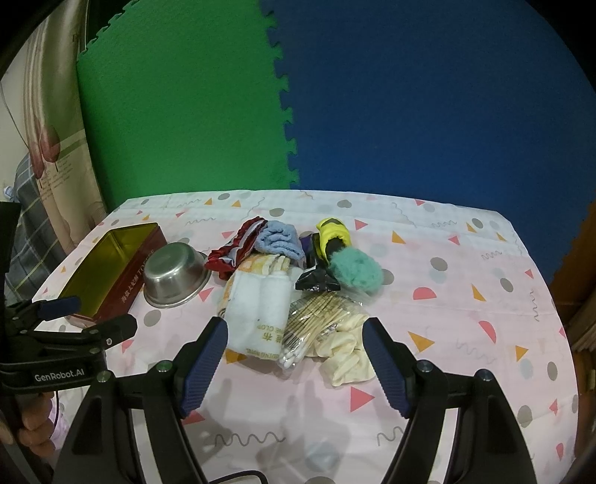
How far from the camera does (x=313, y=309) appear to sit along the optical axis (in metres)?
0.237

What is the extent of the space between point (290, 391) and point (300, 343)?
0.054 metres

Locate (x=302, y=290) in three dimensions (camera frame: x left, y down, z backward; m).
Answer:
(-0.009, 0.040, -0.267)

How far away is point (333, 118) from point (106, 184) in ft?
2.909

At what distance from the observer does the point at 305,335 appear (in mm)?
215

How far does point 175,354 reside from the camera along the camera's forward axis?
9.37 inches

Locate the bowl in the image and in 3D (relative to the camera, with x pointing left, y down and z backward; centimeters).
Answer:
(175, 277), at (17.2, 3.1, -29.8)

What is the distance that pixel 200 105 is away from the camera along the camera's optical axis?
1.412ft

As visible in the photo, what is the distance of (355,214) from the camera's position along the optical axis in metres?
0.419

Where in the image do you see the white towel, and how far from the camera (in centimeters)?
[257,313], 20.6 centimeters

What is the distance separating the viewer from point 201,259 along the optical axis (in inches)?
13.68

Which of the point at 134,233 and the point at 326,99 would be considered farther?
the point at 134,233

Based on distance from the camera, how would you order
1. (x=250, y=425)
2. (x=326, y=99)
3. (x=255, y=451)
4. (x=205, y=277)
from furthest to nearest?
1. (x=326, y=99)
2. (x=205, y=277)
3. (x=250, y=425)
4. (x=255, y=451)

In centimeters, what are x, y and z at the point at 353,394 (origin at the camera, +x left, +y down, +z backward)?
(-5.9, 13.7, -19.3)

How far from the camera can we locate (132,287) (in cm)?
30.8

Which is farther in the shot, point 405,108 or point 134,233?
point 134,233

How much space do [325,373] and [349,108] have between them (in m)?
0.456

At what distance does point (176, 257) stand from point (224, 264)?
95 mm

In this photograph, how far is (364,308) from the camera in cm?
26.6
